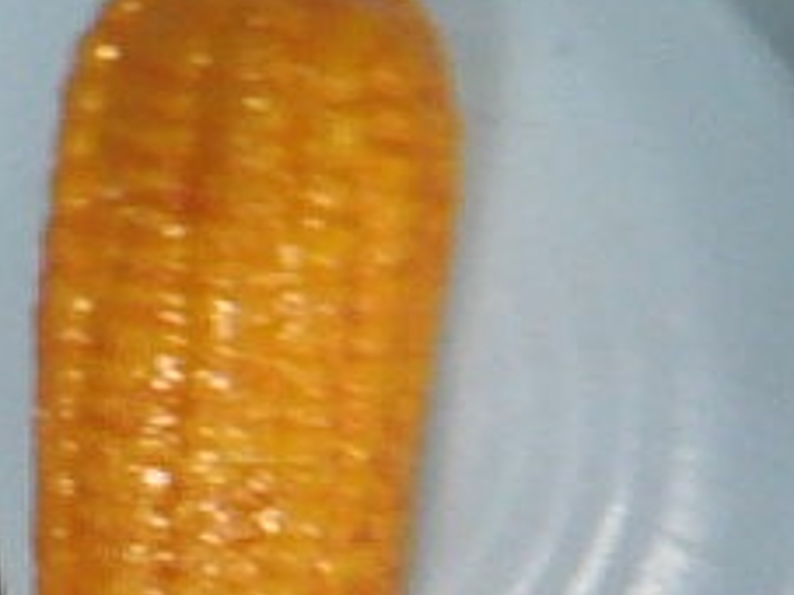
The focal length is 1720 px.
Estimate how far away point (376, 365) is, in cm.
18.7
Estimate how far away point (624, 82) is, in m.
0.209
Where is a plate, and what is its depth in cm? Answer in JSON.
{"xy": [725, 243], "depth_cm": 21.0}
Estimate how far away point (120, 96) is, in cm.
18.4
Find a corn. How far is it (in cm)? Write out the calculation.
Pixel: (243, 523)
Endpoints: (35, 450), (417, 498)
Size in the image = sqrt((417 - 35)**2 + (498 - 450)**2) = 385 px
Physical size ~ 4.3 cm
Distance from the camera = focal length * physical size / size in the image = 1720 * 4.3 / 385 = 19.2 cm
